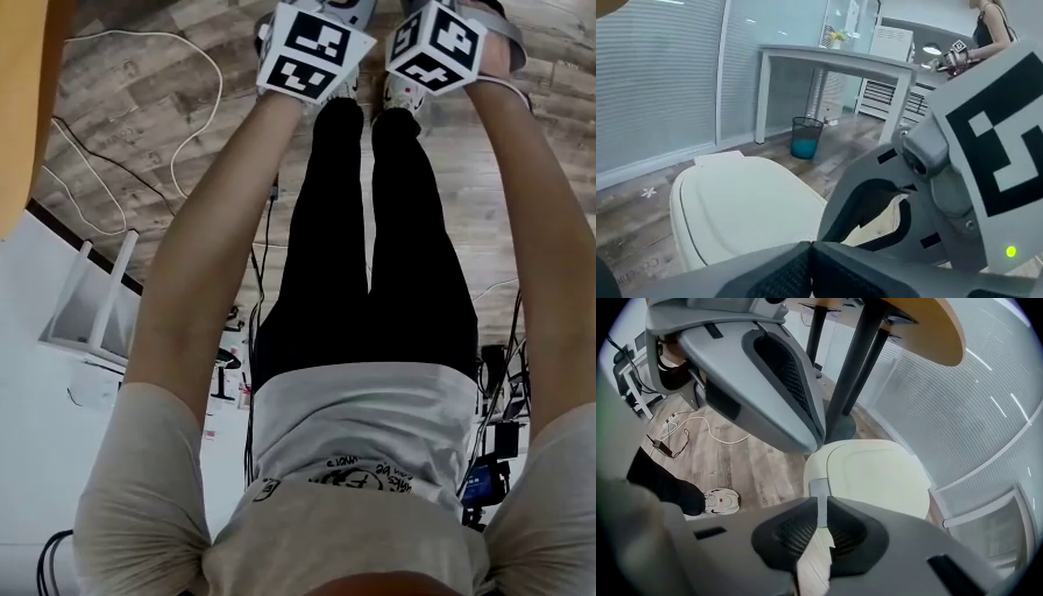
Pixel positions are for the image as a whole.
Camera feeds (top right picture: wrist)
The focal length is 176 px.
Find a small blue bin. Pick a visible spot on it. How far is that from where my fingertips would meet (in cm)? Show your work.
Where the fingertips would meet: at (824, 240), depth ≈ 11.0 cm
Small blue bin: at (806, 137), depth ≈ 129.4 cm
Ahead = object depth - fingertip depth = 129.4 - 11.0 = 118.4 cm
Right of the fingertips ≈ -4.7 cm
Down from the fingertips ≈ -21.8 cm
Straight-line distance = √(ahead² + right² + down²) = √(118.4² + (-4.7)² + (-21.8)²) = 120.5 cm
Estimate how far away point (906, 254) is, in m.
0.10
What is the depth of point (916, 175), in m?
0.10
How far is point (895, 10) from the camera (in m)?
2.77
